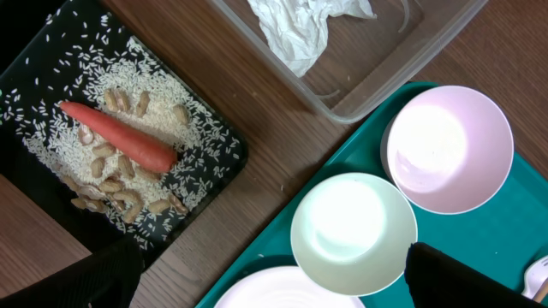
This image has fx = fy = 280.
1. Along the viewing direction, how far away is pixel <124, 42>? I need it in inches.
Approximately 11.5 in.
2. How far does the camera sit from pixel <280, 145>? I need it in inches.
Depth: 12.0 in.
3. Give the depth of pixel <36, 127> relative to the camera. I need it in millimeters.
Roughly 298 mm from the viewpoint.
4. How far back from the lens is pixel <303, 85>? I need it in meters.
Looks like 0.211 m.
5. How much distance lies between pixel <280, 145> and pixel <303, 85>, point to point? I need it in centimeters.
Best guess: 10.3 cm.
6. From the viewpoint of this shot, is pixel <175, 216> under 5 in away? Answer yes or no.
No
